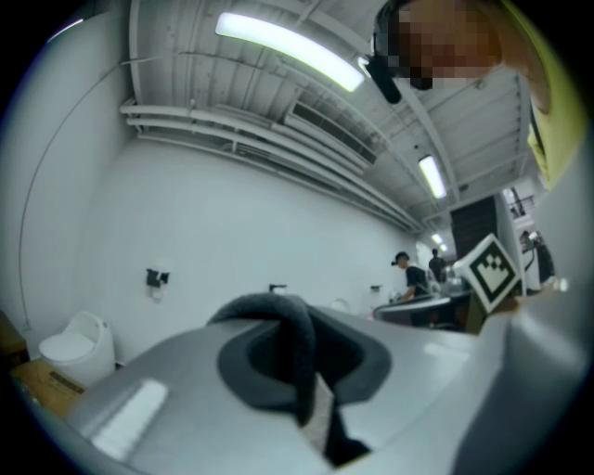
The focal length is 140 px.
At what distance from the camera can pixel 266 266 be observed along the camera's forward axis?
1.396 metres

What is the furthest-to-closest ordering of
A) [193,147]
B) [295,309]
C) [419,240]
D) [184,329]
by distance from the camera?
1. [419,240]
2. [193,147]
3. [184,329]
4. [295,309]

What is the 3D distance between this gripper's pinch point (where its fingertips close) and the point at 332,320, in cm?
3.4

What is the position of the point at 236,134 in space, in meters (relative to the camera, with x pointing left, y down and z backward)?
(0.639, -1.081, -1.187)

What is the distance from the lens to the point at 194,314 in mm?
961

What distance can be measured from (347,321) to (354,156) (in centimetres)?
194.0

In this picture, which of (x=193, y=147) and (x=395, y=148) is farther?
(x=395, y=148)

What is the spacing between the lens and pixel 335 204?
215.8cm

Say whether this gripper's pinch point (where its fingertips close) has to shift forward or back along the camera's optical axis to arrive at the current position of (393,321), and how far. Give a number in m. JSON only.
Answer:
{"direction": "forward", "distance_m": 0.034}

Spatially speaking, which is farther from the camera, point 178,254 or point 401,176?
point 401,176

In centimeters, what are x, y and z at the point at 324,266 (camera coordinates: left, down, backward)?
(-33.9, 37.1, -174.4)

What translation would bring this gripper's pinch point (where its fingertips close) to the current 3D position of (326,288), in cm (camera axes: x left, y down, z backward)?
(-34.8, 57.8, -156.4)

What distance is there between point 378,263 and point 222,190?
2.702 metres

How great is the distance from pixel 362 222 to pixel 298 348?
8.640 feet

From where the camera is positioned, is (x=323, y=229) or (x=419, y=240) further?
(x=419, y=240)

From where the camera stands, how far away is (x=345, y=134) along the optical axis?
4.381 feet

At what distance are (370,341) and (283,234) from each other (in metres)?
1.547

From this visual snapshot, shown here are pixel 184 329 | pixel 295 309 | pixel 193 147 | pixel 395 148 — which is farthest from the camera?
pixel 395 148

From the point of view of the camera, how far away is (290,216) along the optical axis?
1.696m

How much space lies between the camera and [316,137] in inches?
53.76

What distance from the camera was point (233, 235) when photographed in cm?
131.0

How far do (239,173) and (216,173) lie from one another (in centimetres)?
26.8

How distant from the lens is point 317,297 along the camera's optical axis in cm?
158.6

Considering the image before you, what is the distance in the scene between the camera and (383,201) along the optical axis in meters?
2.332

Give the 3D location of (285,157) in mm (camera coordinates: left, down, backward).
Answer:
(144, -938, -1488)

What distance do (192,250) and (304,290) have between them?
1.227 m

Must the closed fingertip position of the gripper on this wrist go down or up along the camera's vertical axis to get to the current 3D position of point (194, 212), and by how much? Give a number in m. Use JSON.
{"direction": "up", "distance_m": 0.296}
